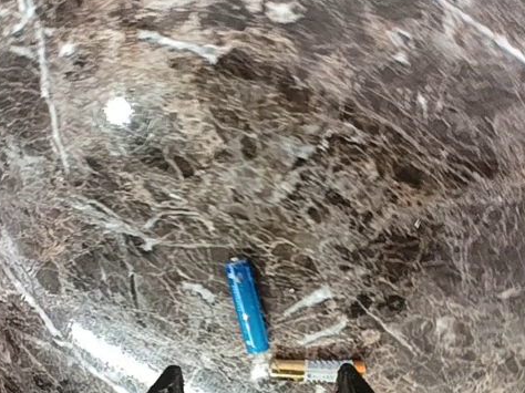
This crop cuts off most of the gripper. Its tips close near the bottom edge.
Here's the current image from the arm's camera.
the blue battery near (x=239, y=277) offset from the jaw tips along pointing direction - 6.1 centimeters
